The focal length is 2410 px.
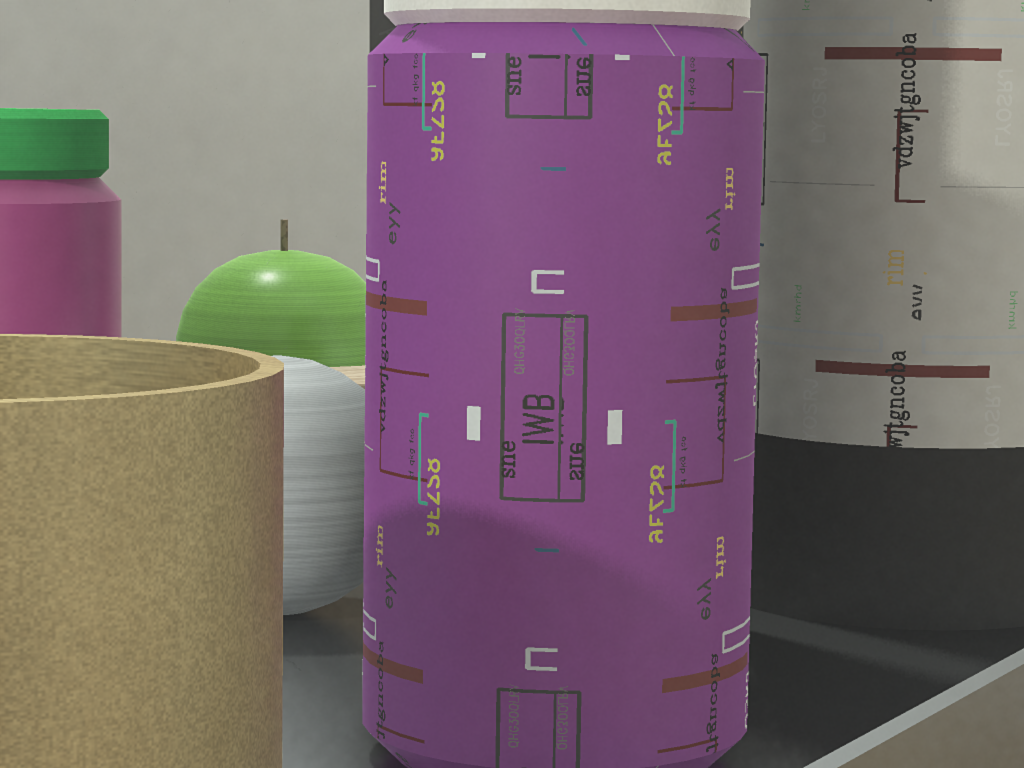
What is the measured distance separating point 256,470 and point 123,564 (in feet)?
0.079

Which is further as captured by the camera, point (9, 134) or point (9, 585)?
point (9, 134)

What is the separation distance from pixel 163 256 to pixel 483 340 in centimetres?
358.5

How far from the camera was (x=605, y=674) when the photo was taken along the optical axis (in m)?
0.384

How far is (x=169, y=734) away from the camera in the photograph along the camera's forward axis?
0.277 m

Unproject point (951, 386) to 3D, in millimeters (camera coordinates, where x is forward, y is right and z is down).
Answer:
(517, 94, 1)

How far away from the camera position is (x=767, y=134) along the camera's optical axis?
531 millimetres

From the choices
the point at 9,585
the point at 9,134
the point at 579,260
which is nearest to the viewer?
the point at 9,585

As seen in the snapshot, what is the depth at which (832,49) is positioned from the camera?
51.6 centimetres

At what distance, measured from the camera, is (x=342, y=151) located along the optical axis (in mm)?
3866

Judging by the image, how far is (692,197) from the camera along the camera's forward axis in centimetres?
38.1

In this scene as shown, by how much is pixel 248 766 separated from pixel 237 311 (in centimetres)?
47.5

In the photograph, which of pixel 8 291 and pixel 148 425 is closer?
pixel 148 425

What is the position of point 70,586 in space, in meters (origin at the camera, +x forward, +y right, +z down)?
(0.267, -0.049, 0.022)

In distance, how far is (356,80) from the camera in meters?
3.851

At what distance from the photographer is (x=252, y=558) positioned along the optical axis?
28.8cm

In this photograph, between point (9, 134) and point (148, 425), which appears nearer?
point (148, 425)

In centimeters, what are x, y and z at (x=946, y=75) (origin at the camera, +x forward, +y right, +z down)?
(51.0, 9.2, -6.5)

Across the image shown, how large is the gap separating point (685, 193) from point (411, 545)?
0.237 ft

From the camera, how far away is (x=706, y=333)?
0.386 metres

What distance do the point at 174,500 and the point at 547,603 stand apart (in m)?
0.119

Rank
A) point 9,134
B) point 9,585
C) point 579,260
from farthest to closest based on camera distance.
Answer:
point 9,134 > point 579,260 > point 9,585

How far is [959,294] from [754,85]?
138 mm
